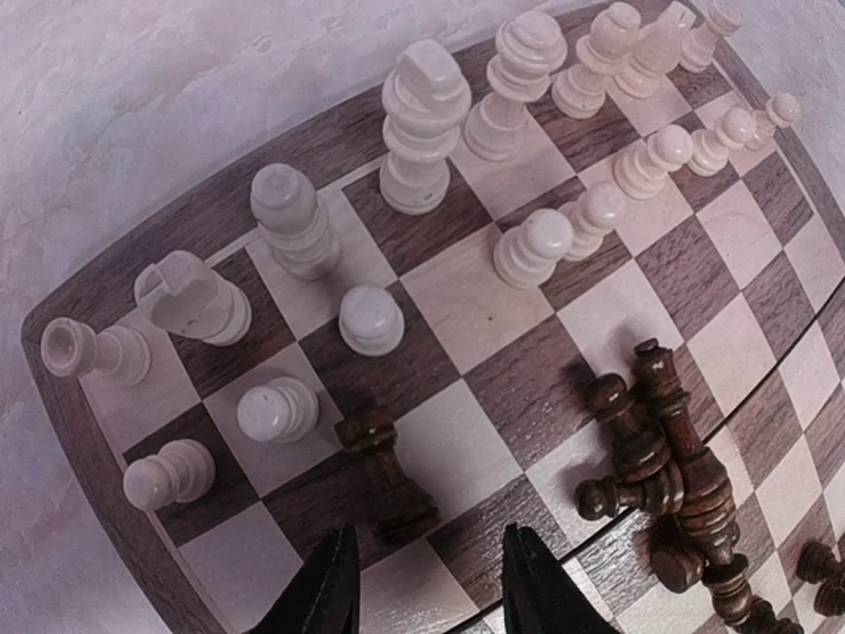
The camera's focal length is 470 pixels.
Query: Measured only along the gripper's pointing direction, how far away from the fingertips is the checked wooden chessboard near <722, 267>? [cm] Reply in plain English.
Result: The forward distance from the fingertips along the gripper's pointing direction to the checked wooden chessboard near <722, 267> is 5.9 cm.
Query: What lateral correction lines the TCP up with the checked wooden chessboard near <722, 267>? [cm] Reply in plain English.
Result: To line the gripper up with the checked wooden chessboard near <722, 267>, it needs to move 9.5 cm to the right.
